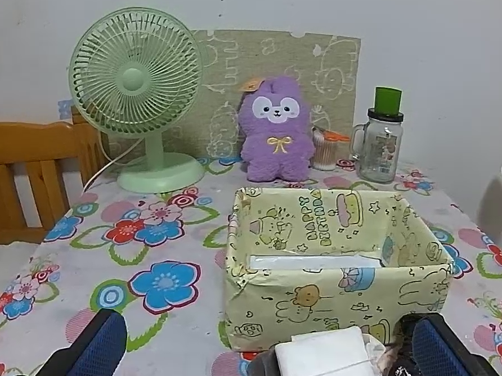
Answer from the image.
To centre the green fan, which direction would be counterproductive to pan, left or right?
right
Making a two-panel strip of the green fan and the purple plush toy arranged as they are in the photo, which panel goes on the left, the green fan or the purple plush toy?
the green fan
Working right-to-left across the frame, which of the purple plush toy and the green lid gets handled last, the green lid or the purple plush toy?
the purple plush toy
